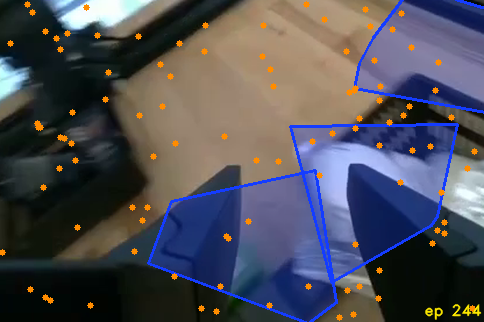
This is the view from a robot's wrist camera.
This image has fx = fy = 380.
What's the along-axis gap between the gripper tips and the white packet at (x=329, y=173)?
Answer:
about 3.4 in
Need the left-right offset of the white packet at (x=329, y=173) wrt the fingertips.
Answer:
1.0 in right
